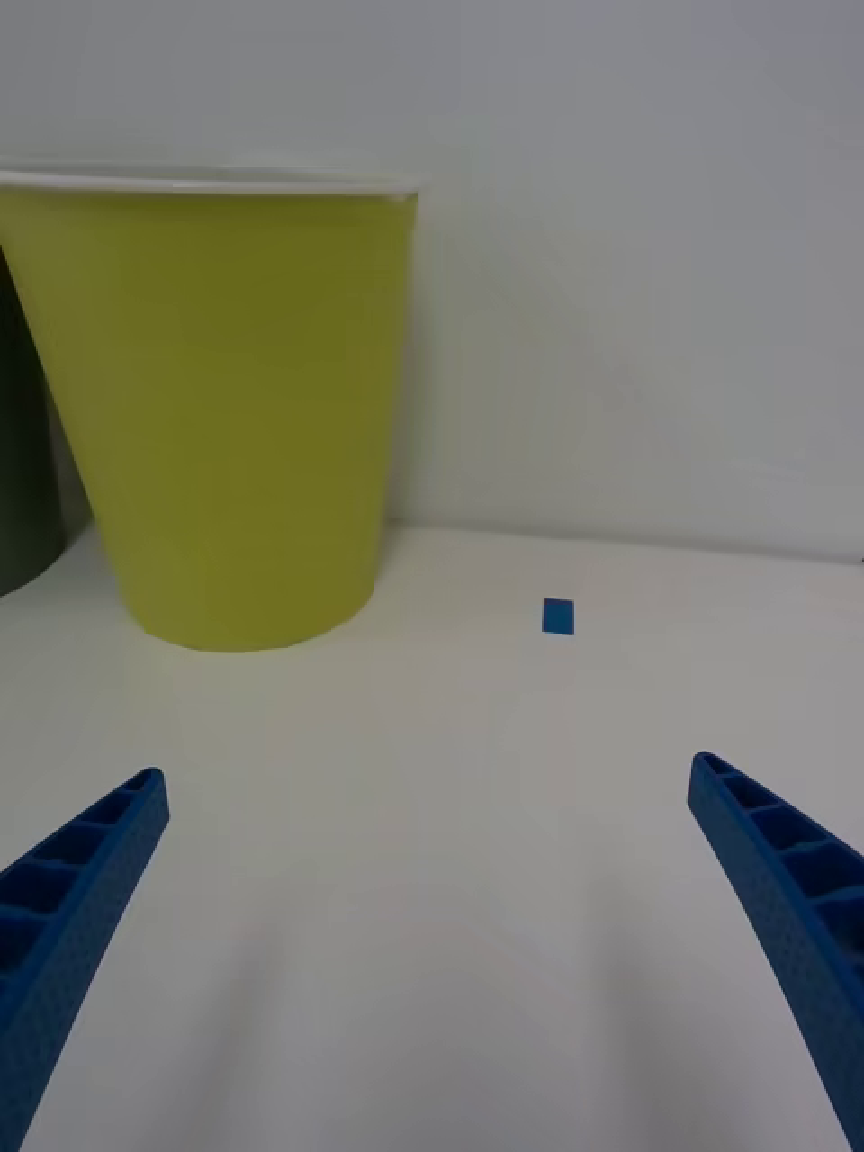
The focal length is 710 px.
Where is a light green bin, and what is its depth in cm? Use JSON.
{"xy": [242, 396], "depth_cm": 30.5}
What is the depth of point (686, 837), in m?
0.29
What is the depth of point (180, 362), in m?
0.29
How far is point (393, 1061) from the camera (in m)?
0.22
